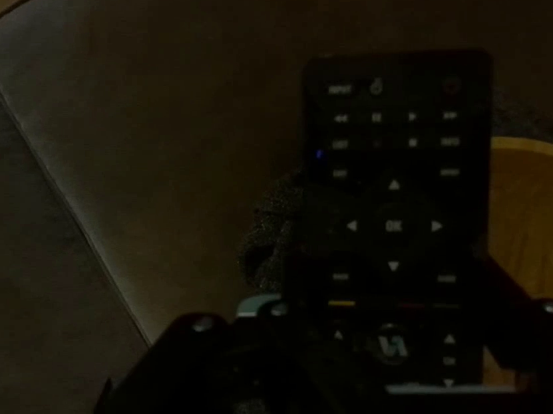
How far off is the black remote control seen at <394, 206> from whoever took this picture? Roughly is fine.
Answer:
around 150 mm
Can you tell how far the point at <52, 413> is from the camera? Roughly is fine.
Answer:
around 541 mm
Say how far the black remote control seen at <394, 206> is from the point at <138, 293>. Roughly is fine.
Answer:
around 448 mm
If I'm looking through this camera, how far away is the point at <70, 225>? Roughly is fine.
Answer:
around 545 mm
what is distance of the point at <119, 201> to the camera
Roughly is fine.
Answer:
around 527 mm
